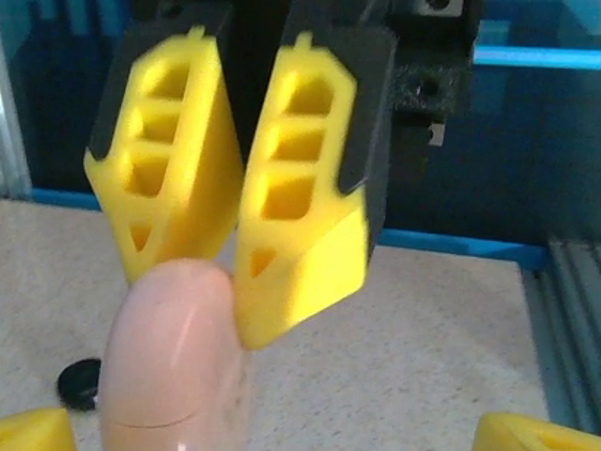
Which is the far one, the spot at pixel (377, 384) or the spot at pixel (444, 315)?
spot at pixel (444, 315)
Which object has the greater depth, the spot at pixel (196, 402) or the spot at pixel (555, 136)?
spot at pixel (555, 136)
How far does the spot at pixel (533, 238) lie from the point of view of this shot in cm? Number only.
68.1
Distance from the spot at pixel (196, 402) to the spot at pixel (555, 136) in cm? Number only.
61.9
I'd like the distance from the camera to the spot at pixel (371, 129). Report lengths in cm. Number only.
11.8
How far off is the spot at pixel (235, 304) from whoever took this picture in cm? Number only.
11.3
